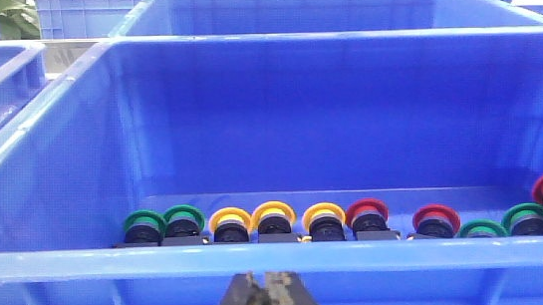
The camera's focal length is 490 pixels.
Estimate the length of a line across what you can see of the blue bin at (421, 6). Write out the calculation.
Physical span: about 42.2 cm
Edge pixels: (128, 13), (509, 5)
Span in pixels = sqrt((509 - 128)^2 + (13 - 5)^2) = 381 px
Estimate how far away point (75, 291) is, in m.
0.171
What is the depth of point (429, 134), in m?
0.474
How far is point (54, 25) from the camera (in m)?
1.387
